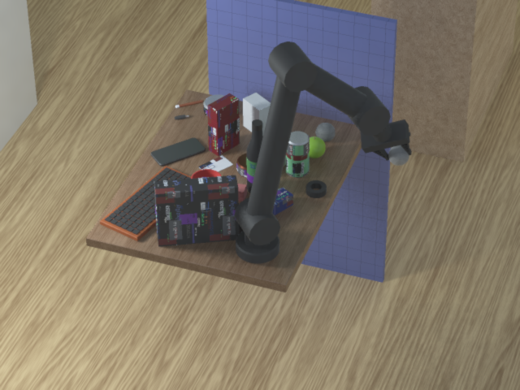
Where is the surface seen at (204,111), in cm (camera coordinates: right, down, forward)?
(-16.5, -24.7, 532.8)

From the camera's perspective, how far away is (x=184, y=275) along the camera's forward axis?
234.41 inches

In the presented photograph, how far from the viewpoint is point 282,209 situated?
497.3 centimetres

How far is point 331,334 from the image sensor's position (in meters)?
5.730

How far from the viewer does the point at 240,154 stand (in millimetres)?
5180

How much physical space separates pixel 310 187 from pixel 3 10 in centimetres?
171.8

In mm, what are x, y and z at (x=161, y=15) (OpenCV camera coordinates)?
(-395, -717, 7181)

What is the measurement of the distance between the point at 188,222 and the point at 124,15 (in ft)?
8.250

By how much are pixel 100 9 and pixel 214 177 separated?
2.571 m

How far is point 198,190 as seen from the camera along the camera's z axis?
4.760m

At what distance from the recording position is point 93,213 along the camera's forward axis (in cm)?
621.2

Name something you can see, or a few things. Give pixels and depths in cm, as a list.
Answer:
- card (217,164): 514.4 cm
- can (297,154): 503.8 cm

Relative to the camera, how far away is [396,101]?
6.361m

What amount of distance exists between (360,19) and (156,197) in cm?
96.0

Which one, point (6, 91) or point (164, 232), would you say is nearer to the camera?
point (164, 232)

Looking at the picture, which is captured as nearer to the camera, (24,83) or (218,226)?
(218,226)

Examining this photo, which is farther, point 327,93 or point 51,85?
point 51,85

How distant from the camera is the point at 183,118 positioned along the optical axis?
531.0 cm
